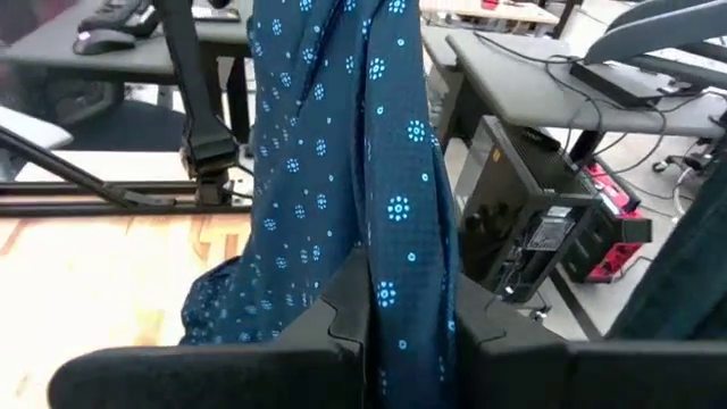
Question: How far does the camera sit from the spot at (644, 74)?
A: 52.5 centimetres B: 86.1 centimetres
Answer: B

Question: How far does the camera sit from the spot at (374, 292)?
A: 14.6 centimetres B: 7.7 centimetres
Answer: B

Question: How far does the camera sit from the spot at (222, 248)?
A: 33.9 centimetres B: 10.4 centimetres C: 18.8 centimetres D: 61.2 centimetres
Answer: D

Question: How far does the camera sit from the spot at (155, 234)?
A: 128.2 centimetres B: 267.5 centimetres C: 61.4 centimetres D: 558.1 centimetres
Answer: C

